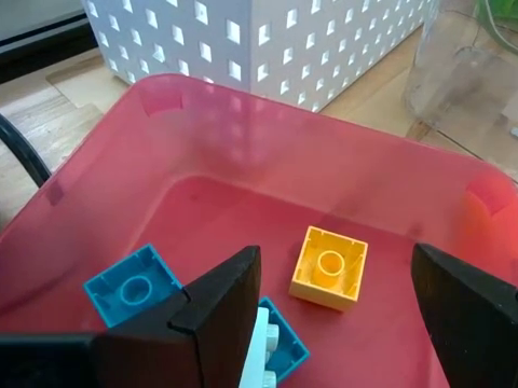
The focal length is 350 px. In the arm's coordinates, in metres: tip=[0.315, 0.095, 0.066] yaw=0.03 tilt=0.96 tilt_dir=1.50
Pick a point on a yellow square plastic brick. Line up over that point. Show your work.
Yellow square plastic brick: at (327, 276)
Going straight down, the gripper lands at: (305, 326)
Gap right in the picture ≈ 0.008 m
Gap up in the picture ≈ 0.017 m
Picture right, in the arm's axes = (cos(yaw), sin(yaw)) = (cos(0.03), sin(0.03)) = (1.000, 0.030)
Picture up, in the arm's axes = (-sin(yaw), cos(yaw)) = (-0.030, 1.000)
Move = gap right × picture right + gap up × picture up = 0.008 × (1.000, 0.030) + 0.017 × (-0.030, 1.000) = (0.007, 0.017) m
Target = tip + move = (0.315, 0.095) + (0.007, 0.017) = (0.322, 0.112) m
Distance to move = √(0.007² + 0.017²) = 0.018 m
Lined up already (within 0.02 m)? 0.018 < 0.02, so yes
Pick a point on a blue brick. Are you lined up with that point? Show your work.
Blue brick: at (135, 285)
Going straight down, the gripper lands at: (305, 326)
Gap right in the picture ≈ -0.081 m
Gap up in the picture ≈ 0.010 m
Picture right, in the arm's axes = (cos(yaw), sin(yaw)) = (cos(0.03), sin(0.03)) = (1.000, 0.030)
Picture up, in the arm's axes = (-sin(yaw), cos(yaw)) = (-0.030, 1.000)
Move = gap right × picture right + gap up × picture up = -0.081 × (1.000, 0.030) + 0.010 × (-0.030, 1.000) = (-0.081, 0.008) m
Target = tip + move = (0.315, 0.095) + (-0.081, 0.008) = (0.234, 0.103) m
Distance to move = √((-0.081)² + 0.008²) = 0.081 m
Lined up (within 0.02 m)? 0.081 ≥ 0.02, so no
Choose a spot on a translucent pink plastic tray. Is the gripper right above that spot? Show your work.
Translucent pink plastic tray: at (209, 168)
Going straight down, the gripper lands at: (305, 326)
Gap right in the picture ≈ -0.060 m
Gap up in the picture ≈ 0.090 m
Picture right, in the arm's axes = (cos(yaw), sin(yaw)) = (cos(0.03), sin(0.03)) = (1.000, 0.030)
Picture up, in the arm's axes = (-sin(yaw), cos(yaw)) = (-0.030, 1.000)
Move = gap right × picture right + gap up × picture up = -0.060 × (1.000, 0.030) + 0.090 × (-0.030, 1.000) = (-0.063, 0.088) m
Target = tip + move = (0.315, 0.095) + (-0.063, 0.088) = (0.252, 0.183) m
Distance to move = √((-0.063)² + 0.088²) = 0.108 m
Lined up (within 0.02 m)? 0.108 ≥ 0.02, so no
